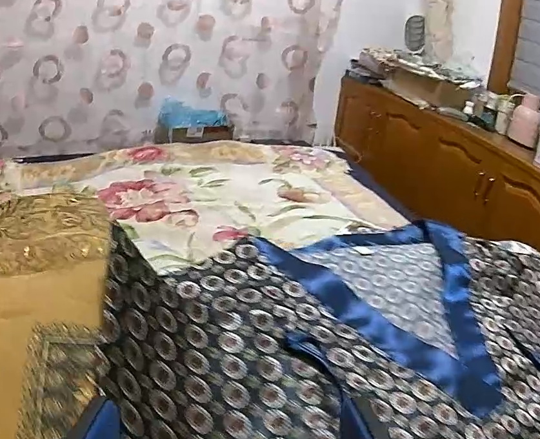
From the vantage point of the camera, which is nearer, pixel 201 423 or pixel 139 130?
pixel 201 423

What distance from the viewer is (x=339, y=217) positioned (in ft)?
3.508

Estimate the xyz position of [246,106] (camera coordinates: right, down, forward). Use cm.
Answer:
(-11.1, -60.4, 207.4)

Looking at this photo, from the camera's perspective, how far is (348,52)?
6.993ft

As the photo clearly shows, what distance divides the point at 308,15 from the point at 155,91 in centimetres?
89.0

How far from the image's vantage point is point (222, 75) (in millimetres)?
1959

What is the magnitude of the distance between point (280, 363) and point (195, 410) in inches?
2.66

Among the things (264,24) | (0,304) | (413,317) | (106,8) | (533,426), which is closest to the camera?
(0,304)

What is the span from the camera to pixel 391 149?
6.240 feet

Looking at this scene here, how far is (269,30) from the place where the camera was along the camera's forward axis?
1915mm

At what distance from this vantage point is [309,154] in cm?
151.2

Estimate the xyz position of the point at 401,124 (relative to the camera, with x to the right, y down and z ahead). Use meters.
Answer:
(0.629, -0.476, 1.817)

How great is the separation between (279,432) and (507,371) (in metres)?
0.195

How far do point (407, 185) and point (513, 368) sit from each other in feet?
5.403

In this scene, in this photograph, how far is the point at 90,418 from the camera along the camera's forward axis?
0.083 meters

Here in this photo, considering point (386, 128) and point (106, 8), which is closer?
point (106, 8)

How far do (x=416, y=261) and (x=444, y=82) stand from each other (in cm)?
154.4

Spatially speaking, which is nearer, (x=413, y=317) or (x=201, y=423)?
(x=201, y=423)

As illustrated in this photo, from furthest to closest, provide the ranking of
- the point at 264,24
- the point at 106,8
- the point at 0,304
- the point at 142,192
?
1. the point at 264,24
2. the point at 106,8
3. the point at 142,192
4. the point at 0,304

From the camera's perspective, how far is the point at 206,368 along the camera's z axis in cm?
21.5

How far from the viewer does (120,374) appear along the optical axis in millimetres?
158

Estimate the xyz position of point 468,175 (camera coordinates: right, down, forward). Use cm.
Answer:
(80.2, -21.3, 148.3)

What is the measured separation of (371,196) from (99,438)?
123.7 centimetres
